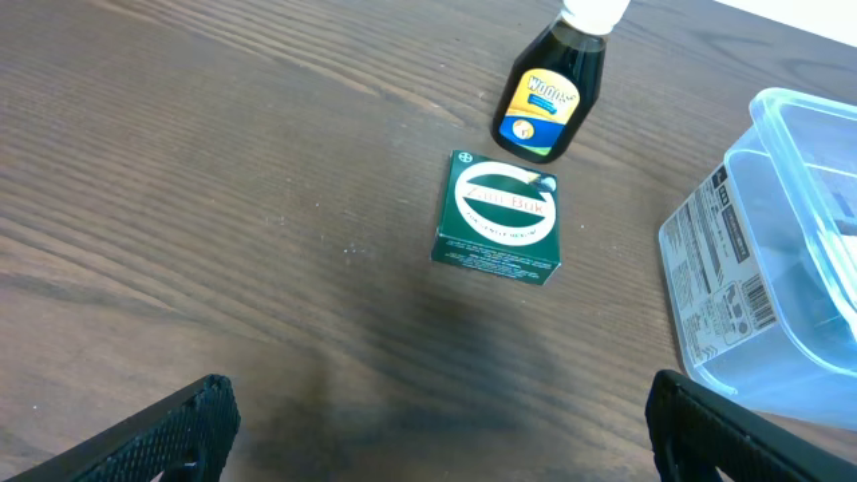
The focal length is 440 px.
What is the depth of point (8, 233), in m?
0.201
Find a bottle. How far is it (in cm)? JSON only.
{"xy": [549, 98], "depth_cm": 25.3}
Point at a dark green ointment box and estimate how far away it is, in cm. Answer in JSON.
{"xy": [498, 225], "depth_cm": 22.4}
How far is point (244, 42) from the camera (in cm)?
30.3
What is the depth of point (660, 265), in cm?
26.3
